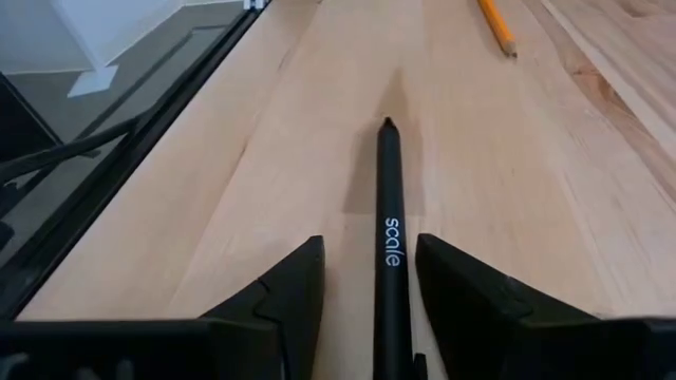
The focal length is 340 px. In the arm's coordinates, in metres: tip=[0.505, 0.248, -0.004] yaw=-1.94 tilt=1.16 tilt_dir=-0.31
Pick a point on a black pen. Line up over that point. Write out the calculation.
Black pen: at (390, 228)
Where the gripper would land: (377, 248)
Gap right in the image ≈ 0.004 m
Gap up in the image ≈ 0.003 m
Image right, in the arm's axes = (cos(yaw), sin(yaw)) = (cos(-1.94), sin(-1.94)) = (-0.361, -0.933)
Image up, in the arm's axes = (-sin(yaw), cos(yaw)) = (0.933, -0.361)
Move = gap right × image right + gap up × image up = 0.004 × (-0.361, -0.933) + 0.003 × (0.933, -0.361) = (0.001, -0.005) m
Target = tip + move = (0.505, 0.248) + (0.001, -0.005) = (0.506, 0.243) m
Distance to move = √(0.001² + (-0.005)²) = 0.005 m
Lined up before moving (within 0.02 m)? 0.005 < 0.02, so yes
